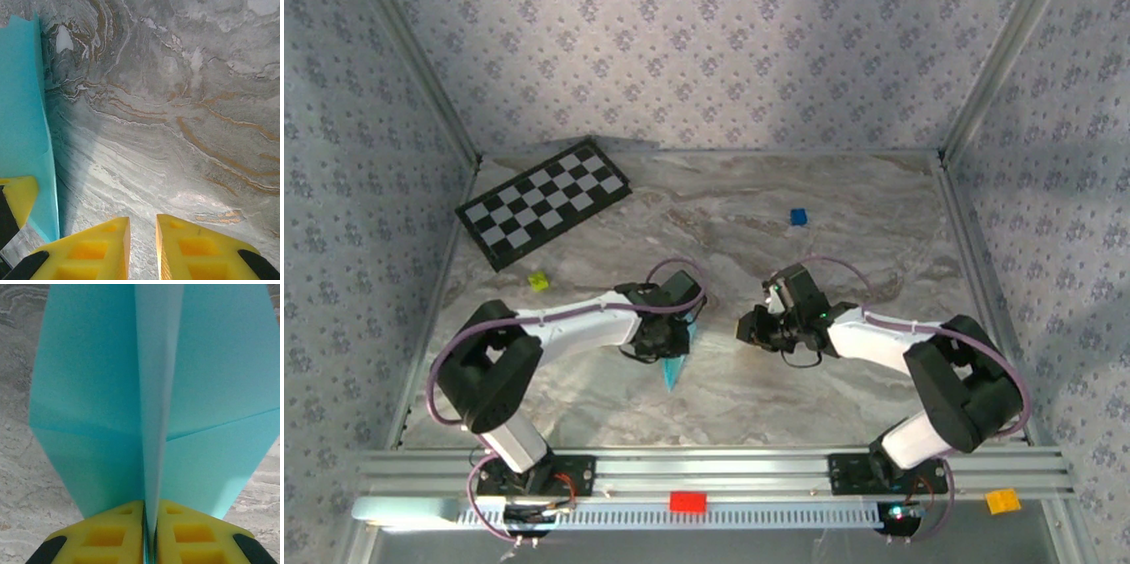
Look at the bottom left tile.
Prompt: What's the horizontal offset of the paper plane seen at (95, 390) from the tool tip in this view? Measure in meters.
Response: 0.020 m to the left.

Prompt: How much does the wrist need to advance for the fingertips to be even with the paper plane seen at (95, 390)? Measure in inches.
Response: 0.6 in.

